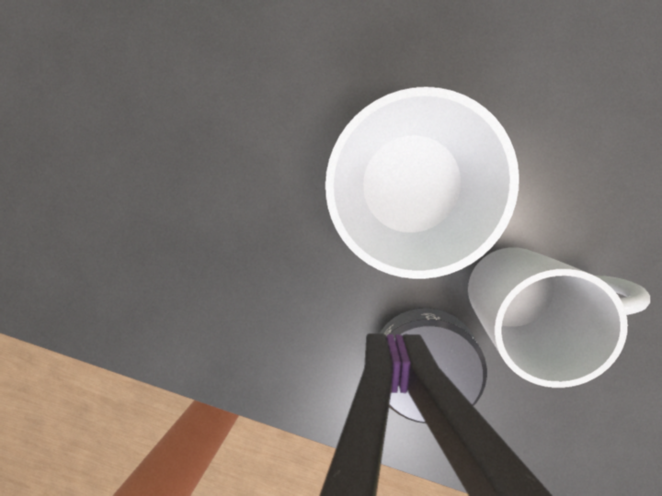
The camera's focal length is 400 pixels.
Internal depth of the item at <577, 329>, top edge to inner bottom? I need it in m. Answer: 0.084 m
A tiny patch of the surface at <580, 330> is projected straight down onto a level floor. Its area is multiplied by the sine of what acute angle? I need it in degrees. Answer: 1 deg
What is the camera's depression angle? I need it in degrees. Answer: 78 deg
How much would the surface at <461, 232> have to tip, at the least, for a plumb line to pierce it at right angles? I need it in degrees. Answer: 77 deg
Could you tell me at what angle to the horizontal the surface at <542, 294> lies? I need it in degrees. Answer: 0 deg
